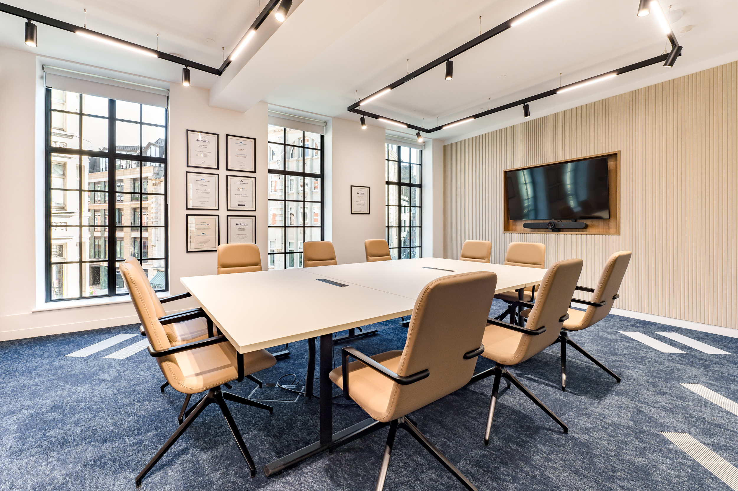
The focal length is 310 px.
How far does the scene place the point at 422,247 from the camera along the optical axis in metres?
7.82

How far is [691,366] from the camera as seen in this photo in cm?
289

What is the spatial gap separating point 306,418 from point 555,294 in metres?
1.74

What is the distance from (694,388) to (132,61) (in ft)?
21.6

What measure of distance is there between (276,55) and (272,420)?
11.2ft

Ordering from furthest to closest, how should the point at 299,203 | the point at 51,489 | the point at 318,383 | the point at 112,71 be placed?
the point at 299,203 → the point at 112,71 → the point at 318,383 → the point at 51,489

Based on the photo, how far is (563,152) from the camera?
539 centimetres

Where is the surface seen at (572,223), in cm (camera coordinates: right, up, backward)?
(340, 36, -523)

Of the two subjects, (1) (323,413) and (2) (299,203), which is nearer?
(1) (323,413)

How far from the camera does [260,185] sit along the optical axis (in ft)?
16.9

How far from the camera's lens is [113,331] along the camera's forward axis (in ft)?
13.0

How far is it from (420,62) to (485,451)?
13.6 ft

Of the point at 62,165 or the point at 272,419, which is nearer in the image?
the point at 272,419

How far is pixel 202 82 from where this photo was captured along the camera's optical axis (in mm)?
4402

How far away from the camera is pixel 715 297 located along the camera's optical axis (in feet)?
12.8

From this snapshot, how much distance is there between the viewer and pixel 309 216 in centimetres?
613

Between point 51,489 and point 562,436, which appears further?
point 562,436

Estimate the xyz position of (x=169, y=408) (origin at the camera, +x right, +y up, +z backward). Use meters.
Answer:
(-1.40, -1.14, -2.20)

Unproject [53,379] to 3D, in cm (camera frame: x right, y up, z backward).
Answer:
(-263, -112, -262)

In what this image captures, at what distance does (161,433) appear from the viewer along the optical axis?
75.5 inches

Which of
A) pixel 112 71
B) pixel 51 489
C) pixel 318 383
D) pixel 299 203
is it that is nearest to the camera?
pixel 51 489

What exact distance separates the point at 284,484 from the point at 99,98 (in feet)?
17.4

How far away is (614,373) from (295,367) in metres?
2.76
